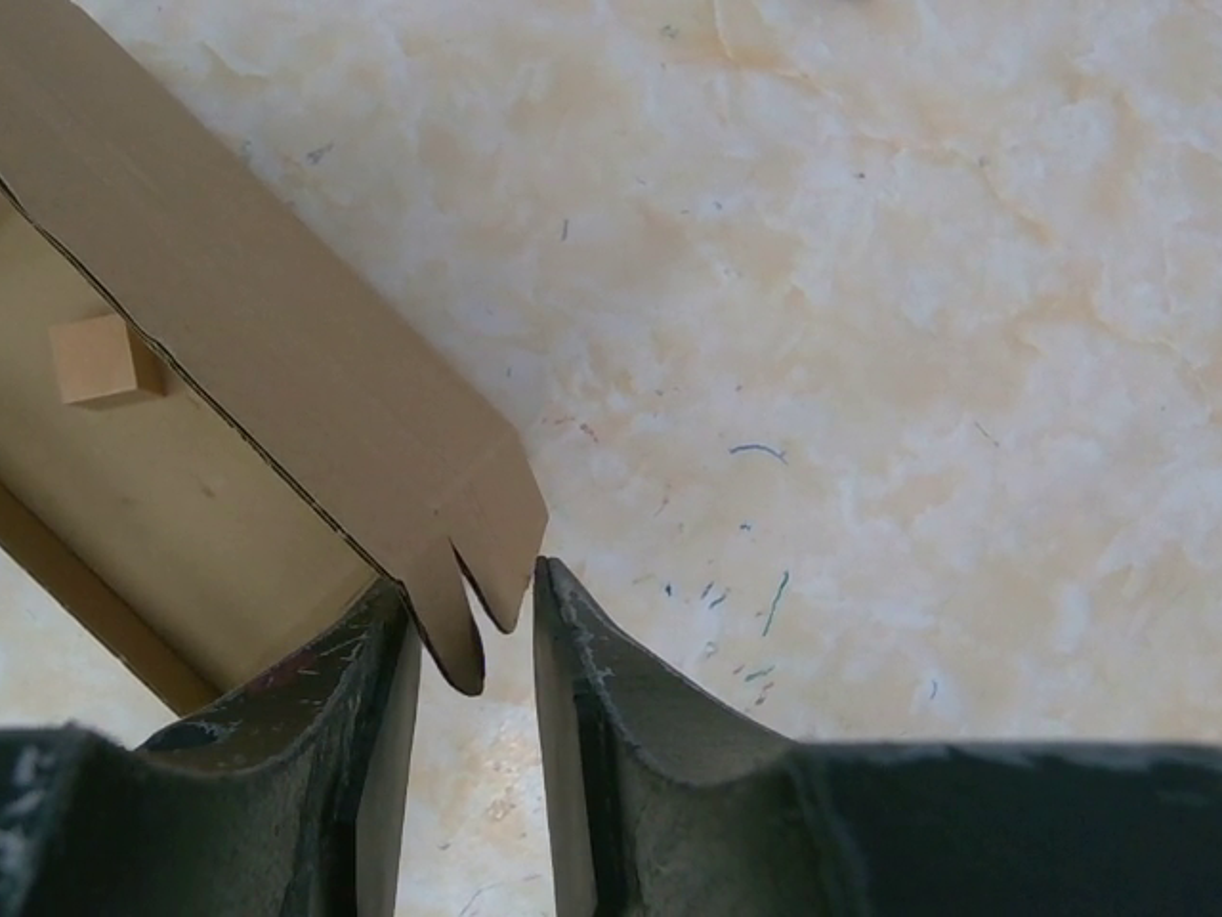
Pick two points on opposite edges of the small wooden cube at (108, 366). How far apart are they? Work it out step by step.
True span ≈ 2.8 cm
Endpoints: (99, 317), (115, 405)
Span in the image = √((115 - 99)² + (405 - 317)²) = 89 px
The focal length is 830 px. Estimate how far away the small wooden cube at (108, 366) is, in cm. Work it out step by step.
Distance from the camera = focal length · true span / span in the image = 830 · 2.8 / 89 = 26.1 cm
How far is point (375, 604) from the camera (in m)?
0.118
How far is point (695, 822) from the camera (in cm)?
4.4
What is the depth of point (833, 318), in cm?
29.7
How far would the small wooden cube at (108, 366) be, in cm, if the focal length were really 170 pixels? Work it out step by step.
Distance from the camera = focal length · true span / span in the image = 170 · 2.8 / 89 = 5.3 cm
